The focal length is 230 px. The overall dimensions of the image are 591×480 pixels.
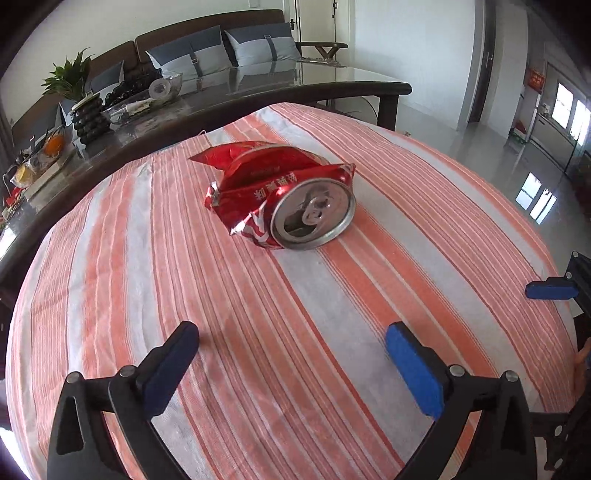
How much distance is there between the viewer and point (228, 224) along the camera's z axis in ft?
0.40

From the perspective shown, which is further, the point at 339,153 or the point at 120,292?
the point at 339,153

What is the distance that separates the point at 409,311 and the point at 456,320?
0.04 metres

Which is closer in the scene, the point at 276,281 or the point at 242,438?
the point at 242,438

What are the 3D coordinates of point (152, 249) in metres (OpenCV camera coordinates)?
(-0.108, -0.004, 0.153)

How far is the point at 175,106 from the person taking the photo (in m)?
0.35

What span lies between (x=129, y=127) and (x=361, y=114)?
0.75 metres

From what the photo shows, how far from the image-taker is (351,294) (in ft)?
0.41

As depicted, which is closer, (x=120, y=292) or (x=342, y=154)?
(x=120, y=292)

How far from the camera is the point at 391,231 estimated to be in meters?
0.15

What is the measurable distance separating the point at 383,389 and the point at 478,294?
95 millimetres

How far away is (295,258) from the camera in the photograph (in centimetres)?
14.1

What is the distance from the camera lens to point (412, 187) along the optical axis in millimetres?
177

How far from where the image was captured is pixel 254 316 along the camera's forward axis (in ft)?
0.39

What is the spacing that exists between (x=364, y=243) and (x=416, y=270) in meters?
0.04

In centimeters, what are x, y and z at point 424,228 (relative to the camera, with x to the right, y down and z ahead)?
(10.3, -2.1, 15.2)

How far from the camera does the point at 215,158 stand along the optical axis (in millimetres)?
170
